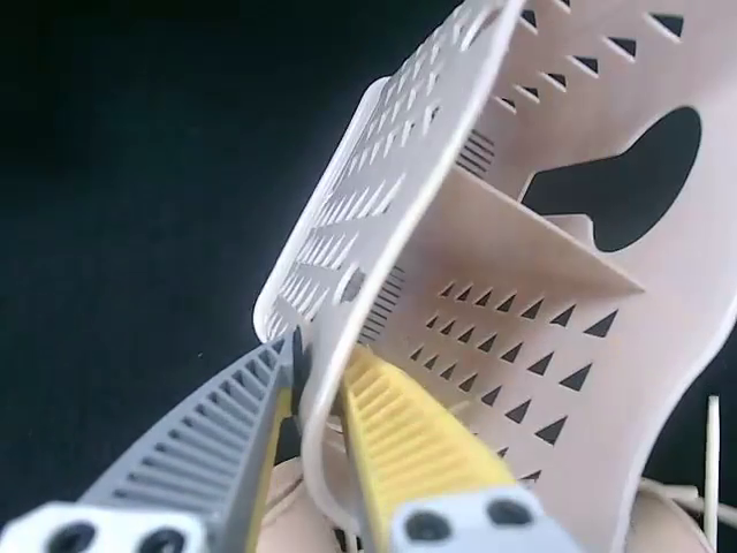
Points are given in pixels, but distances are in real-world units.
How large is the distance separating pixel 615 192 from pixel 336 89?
0.570ft

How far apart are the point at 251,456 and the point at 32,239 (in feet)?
0.784

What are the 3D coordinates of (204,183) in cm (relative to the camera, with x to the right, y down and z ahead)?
(-8.3, -4.7, 28.6)

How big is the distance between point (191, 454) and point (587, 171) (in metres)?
0.289

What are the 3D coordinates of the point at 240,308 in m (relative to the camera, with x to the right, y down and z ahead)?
(-0.060, 0.020, 0.271)

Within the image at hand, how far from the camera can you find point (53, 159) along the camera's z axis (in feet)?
0.928

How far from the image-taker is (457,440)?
91mm

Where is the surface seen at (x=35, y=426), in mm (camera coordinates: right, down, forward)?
(-153, 75, 251)

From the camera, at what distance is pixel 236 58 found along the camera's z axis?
0.306m

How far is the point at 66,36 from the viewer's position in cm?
30.0

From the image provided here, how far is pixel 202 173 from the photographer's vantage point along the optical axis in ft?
0.941

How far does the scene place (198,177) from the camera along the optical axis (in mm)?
286

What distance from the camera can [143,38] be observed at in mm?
304

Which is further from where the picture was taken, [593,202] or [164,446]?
[593,202]

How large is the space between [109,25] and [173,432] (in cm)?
29.2

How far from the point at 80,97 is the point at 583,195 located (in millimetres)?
291

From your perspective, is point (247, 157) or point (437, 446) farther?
point (247, 157)

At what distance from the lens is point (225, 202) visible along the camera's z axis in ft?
0.931

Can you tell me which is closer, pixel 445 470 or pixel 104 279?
pixel 445 470

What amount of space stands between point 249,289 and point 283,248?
0.094 ft

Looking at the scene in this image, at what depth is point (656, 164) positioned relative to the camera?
31.4 cm
